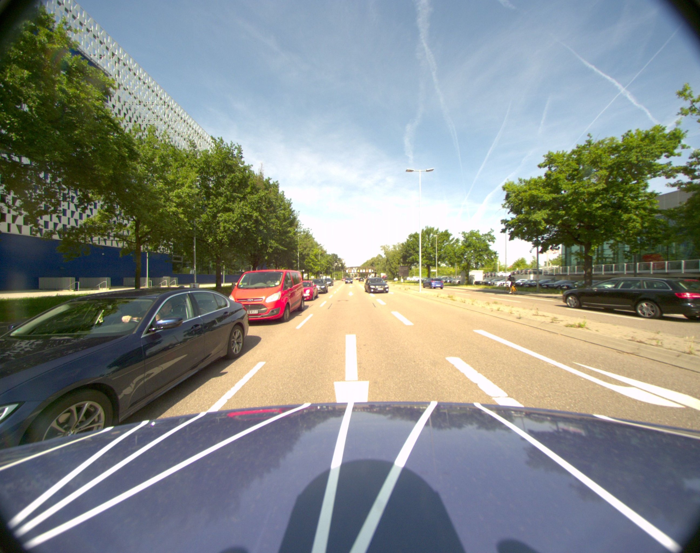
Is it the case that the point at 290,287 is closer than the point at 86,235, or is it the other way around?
the point at 290,287

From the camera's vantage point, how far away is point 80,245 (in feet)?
52.1

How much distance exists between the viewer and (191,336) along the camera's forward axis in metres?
3.59

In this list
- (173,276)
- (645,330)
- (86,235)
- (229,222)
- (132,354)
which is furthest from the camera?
(173,276)

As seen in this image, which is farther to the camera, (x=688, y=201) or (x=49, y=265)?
(x=49, y=265)

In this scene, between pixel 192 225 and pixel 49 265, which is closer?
pixel 192 225

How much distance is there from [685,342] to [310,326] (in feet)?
31.6

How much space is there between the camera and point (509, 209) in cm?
2157

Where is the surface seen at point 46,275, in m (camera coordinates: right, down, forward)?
(-28.02, -0.32, 22.58)

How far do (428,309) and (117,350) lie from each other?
36.6ft

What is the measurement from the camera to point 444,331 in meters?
7.02

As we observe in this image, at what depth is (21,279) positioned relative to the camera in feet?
68.7

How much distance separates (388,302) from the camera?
15.3m

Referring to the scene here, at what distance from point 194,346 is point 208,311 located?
143 cm

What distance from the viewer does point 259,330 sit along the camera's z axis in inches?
316

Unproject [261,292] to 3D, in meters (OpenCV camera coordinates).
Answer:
(-3.10, 0.44, 8.49)

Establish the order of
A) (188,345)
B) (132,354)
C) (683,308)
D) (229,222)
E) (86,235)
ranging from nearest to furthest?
(132,354)
(188,345)
(683,308)
(86,235)
(229,222)

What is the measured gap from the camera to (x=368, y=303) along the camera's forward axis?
50.1ft

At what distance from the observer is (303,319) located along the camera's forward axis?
1007 centimetres

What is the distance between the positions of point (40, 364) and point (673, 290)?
15809 mm

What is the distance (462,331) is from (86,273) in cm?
3657

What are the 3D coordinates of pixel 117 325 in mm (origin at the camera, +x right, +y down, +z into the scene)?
(-3579, 712, 3769)

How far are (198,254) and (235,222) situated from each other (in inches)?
257
